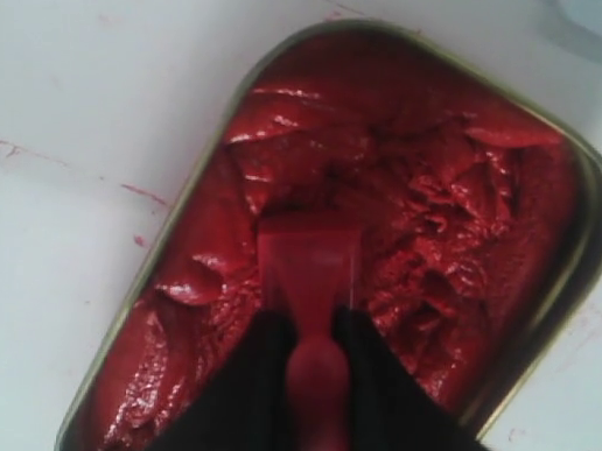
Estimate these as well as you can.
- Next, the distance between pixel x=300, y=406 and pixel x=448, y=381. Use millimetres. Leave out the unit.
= 47
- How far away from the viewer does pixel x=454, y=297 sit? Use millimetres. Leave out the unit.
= 127
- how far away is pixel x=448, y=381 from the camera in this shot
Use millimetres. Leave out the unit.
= 129
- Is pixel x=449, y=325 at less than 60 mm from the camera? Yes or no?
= no
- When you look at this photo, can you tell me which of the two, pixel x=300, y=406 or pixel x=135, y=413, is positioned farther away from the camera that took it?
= pixel x=135, y=413
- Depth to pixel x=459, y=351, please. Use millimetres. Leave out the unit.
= 128
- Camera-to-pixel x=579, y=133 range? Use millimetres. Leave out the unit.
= 120
